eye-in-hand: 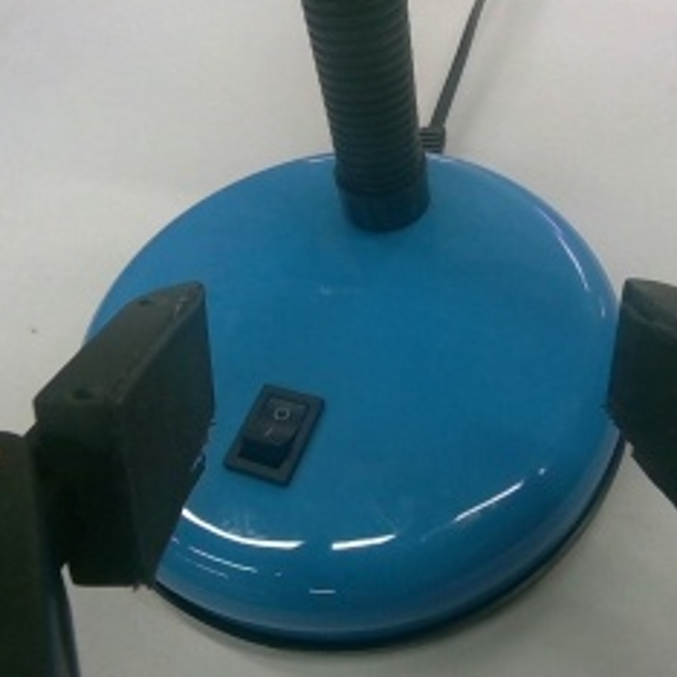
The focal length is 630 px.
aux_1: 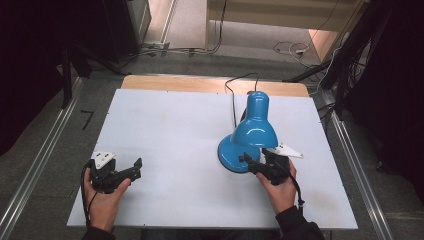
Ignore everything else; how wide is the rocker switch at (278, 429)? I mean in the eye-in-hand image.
Approximately 1.4 centimeters
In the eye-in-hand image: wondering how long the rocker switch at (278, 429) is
Approximately 2.1 centimeters
